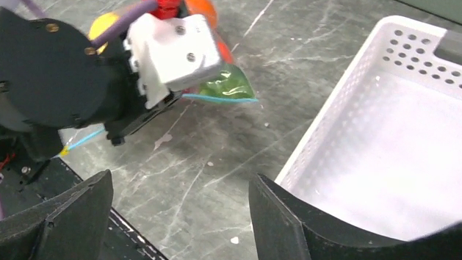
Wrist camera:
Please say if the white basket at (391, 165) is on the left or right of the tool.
right
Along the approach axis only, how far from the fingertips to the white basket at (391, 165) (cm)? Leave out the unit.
13.8
